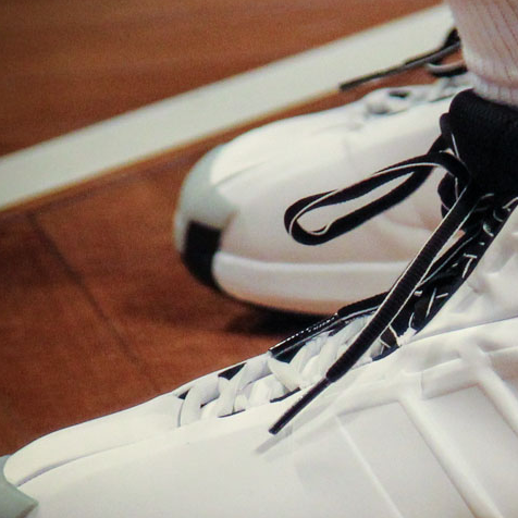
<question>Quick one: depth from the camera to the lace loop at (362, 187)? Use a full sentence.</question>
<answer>The distance between the lens and the lace loop at (362, 187) is 24.4 inches.</answer>
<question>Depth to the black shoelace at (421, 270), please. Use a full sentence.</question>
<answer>The black shoelace at (421, 270) appears at a camera distance of 23.6 inches.</answer>
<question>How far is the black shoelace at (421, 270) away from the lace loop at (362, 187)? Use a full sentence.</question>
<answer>The 3D distance between the black shoelace at (421, 270) and the lace loop at (362, 187) comes to 1.5 inches.</answer>
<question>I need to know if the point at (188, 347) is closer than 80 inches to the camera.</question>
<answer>yes</answer>
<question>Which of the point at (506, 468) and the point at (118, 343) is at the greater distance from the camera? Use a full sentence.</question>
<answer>Looking at the point at (506, 468) and the point at (118, 343), the one further back is the point at (118, 343).</answer>
